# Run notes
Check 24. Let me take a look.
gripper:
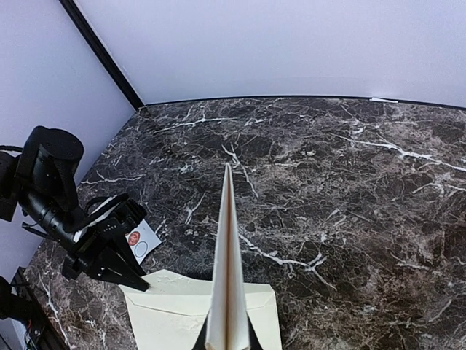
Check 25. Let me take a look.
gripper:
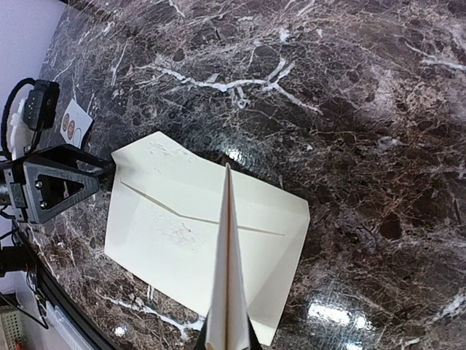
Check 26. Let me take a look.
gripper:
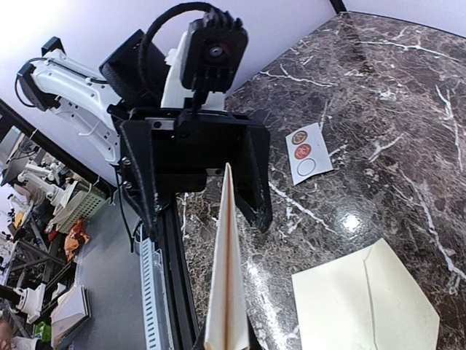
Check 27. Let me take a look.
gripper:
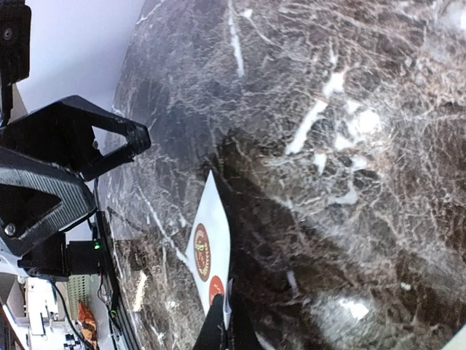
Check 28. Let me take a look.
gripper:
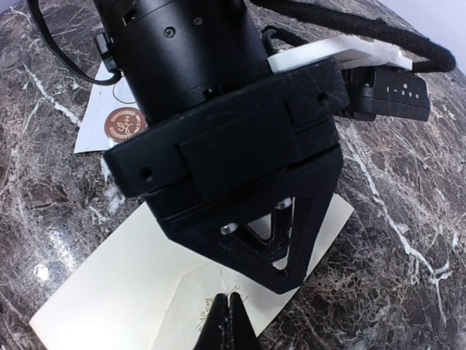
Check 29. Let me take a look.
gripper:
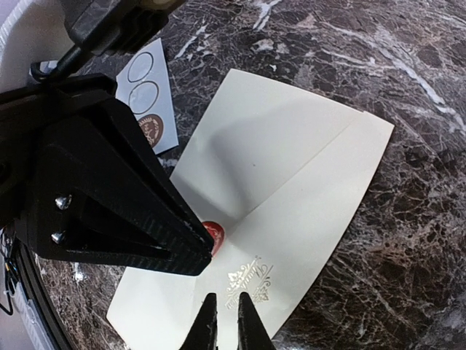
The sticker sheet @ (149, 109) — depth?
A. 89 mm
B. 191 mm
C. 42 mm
B

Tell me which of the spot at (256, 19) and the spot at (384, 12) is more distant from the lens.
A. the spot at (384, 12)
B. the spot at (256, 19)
B

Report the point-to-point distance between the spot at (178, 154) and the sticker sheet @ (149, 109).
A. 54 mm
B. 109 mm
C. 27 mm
A

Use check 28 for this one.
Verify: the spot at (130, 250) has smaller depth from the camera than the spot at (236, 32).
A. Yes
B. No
B

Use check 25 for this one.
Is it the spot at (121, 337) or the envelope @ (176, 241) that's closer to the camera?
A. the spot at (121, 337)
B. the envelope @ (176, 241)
B

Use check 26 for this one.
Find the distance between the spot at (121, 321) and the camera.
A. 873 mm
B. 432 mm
B

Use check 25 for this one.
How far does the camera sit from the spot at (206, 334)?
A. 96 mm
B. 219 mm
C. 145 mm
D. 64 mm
D

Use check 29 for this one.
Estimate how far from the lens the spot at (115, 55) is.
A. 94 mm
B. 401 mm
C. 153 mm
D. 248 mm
D

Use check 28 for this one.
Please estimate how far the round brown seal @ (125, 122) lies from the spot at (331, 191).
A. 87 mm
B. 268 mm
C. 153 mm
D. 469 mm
C

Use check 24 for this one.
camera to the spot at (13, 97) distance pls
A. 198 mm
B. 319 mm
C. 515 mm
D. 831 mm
C

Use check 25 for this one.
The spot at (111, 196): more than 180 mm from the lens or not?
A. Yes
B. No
A

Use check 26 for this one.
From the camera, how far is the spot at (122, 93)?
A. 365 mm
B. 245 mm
B

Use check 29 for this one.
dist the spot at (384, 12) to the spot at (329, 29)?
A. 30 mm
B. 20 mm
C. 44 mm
C

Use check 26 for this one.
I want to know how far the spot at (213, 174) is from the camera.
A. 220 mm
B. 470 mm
A

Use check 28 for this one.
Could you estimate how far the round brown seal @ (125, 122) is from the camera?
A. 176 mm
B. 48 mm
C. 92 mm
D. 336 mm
A

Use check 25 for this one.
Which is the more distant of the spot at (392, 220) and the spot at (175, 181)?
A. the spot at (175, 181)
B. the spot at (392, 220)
A

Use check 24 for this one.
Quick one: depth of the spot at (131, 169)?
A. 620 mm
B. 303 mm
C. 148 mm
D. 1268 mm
A

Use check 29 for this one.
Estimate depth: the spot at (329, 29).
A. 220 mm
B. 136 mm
B

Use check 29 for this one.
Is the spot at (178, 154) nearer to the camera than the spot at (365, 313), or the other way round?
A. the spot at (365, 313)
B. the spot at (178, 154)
A

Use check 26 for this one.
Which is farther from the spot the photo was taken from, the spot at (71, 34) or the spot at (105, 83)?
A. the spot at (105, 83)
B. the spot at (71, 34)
B

